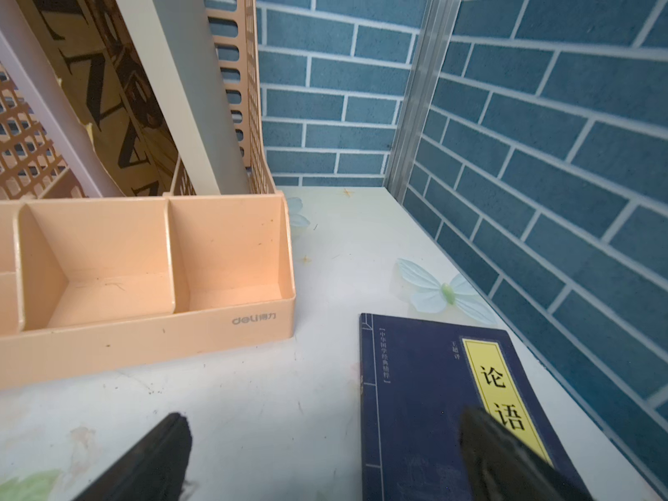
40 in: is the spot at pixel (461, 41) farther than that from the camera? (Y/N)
N
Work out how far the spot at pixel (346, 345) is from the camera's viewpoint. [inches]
9.6 in
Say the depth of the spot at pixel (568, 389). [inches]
12.3 in
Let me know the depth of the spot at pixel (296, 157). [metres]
0.497 m
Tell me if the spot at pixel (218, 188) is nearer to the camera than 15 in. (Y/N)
Y
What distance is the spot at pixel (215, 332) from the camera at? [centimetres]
19.9 cm
